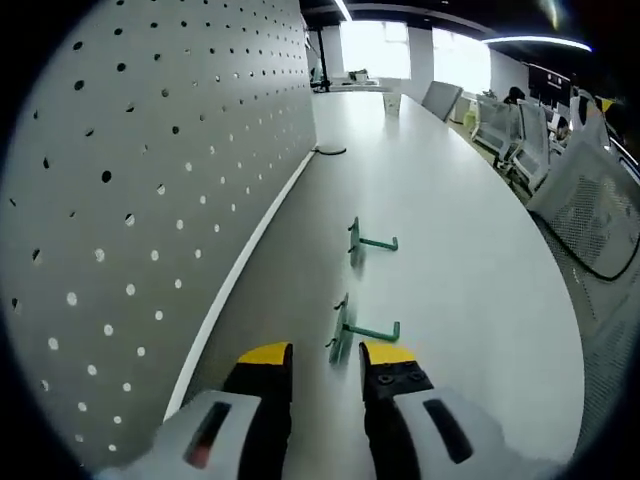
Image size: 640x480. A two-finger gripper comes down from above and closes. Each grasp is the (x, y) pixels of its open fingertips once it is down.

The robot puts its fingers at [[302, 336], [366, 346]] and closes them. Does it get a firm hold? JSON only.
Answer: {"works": true}

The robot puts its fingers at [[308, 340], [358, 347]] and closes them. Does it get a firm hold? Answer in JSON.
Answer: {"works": true}

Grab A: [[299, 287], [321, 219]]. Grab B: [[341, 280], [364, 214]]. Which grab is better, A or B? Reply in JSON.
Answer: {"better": "B", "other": "misses"}

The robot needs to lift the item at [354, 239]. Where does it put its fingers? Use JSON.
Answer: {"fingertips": [[355, 267], [363, 223]]}

